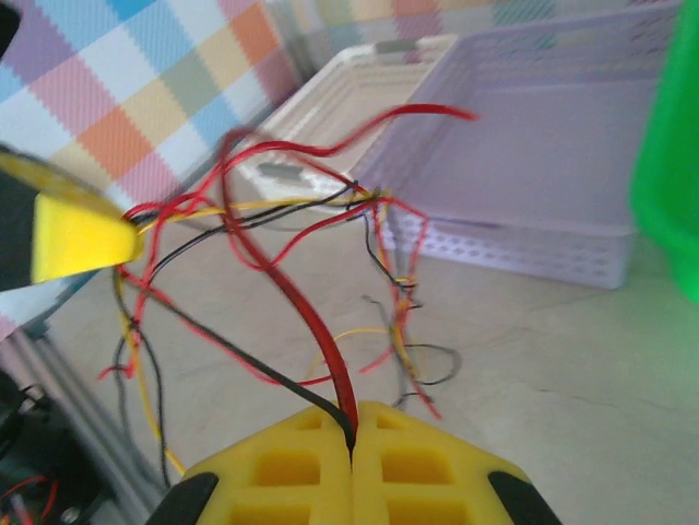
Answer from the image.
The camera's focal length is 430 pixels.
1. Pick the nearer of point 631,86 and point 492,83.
Point 631,86.
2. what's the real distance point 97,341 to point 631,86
Roughly 73.3 cm.
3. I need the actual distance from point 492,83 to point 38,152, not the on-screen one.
Roughly 66.4 cm.
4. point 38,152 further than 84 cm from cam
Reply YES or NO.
NO.
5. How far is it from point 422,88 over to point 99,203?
Roughly 42.4 cm.
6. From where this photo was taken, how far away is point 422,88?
Roughly 51.3 cm.
